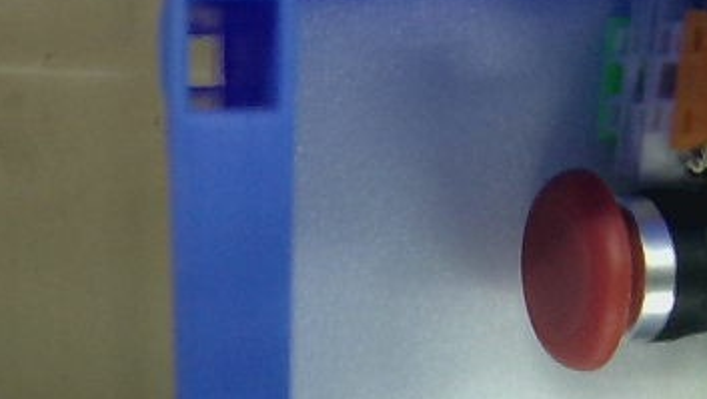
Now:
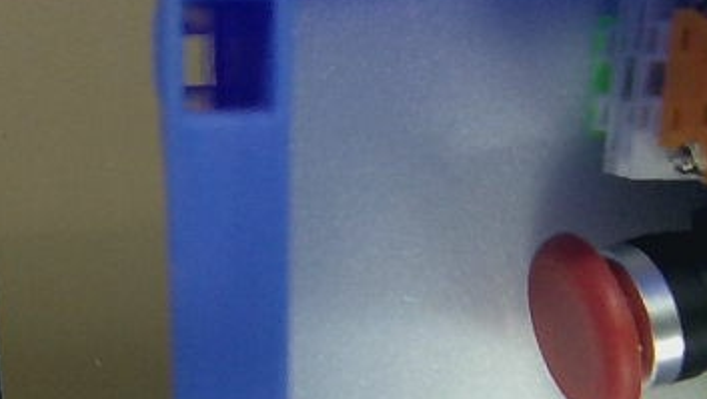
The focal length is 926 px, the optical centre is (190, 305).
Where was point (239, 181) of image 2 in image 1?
moved
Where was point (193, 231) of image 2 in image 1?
moved
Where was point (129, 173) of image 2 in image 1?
out of view
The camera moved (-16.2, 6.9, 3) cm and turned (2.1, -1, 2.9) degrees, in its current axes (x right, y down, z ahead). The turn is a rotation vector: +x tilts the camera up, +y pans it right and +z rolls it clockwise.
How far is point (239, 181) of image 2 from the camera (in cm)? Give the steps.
Match in image 1: it moved, so can't triangulate
Depth by eye ≈ 8.8 cm
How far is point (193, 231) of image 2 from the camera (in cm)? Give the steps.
Match in image 1: it moved, so can't triangulate
Depth by eye ≈ 8.9 cm
